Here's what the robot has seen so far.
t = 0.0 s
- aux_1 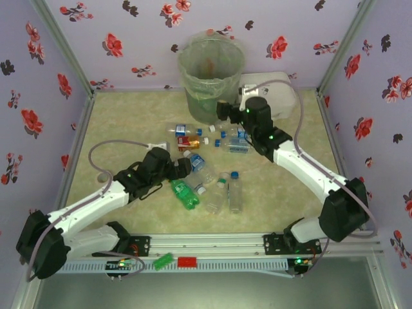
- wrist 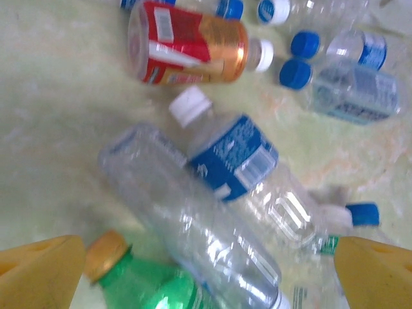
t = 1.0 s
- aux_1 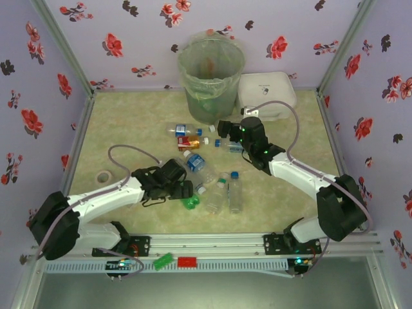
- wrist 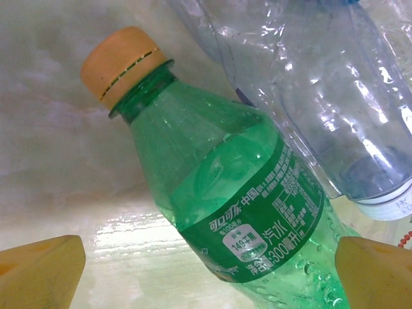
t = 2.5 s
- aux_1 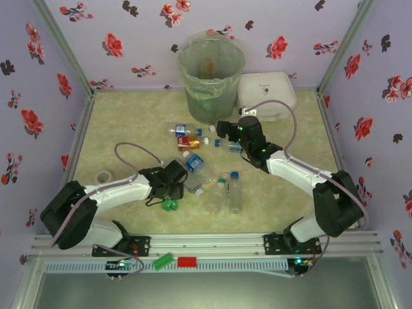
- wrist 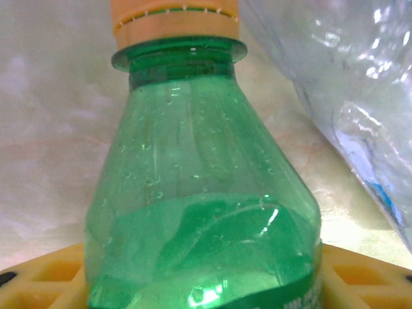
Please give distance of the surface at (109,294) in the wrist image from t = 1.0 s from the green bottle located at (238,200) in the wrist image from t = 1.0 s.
4.3 in
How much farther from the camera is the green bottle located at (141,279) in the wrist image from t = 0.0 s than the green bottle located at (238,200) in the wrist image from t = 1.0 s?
2.8 in
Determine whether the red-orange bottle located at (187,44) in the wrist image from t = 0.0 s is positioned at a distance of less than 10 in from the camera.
yes
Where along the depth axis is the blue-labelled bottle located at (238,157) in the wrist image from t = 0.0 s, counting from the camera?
7.2 in
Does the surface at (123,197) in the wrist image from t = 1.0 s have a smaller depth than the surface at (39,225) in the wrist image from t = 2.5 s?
no
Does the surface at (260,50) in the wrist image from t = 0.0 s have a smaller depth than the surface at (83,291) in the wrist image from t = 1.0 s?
no
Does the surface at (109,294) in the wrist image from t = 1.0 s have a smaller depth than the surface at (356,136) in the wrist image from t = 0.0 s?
yes
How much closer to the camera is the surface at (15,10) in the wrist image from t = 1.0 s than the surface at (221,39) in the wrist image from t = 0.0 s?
3.7 in
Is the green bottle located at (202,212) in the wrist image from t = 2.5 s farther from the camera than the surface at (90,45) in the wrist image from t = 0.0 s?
no
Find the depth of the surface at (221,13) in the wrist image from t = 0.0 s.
9.6 in
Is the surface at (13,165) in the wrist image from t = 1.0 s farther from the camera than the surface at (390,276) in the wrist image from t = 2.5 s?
yes
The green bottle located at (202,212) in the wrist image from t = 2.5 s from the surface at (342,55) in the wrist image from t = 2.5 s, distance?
3.5 in
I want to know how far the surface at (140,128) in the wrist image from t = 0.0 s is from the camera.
7.0 in
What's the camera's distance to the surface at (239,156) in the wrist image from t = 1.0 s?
3.2 in
